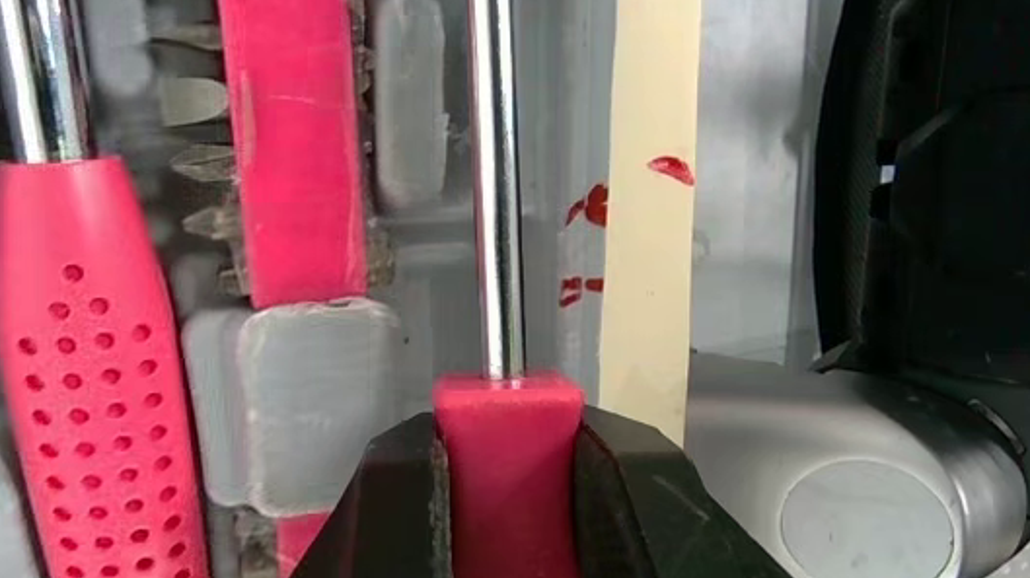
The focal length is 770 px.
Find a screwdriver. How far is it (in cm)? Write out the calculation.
Location: (78, 294)
Opposite edges: (0, 368), (176, 336)
Span in the image = sqrt((176 - 0)^2 + (368 - 336)^2) = 179 px
Actual span ≈ 2.1 cm
Distance from the camera = focal length * actual span / span in the image = 770 * 2.1 / 179 = 9.0 cm
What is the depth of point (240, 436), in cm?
10.5
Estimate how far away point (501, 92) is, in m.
0.093
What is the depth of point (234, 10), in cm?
8.9
